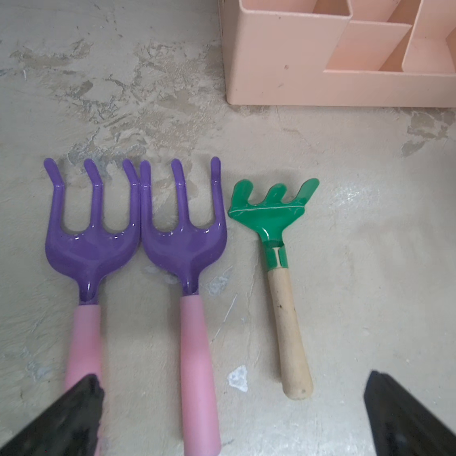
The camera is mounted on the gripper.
How far does the arm still need to advance before the fingertips are even with the purple plastic hand rake @ (184, 249)?
[A] 0.234 m [B] 0.132 m
=> [B]
How far across, left or right, is the purple plastic hand rake @ (184, 249) from the jaws?
[A] left by 0.045 m [B] right by 0.045 m
=> [A]
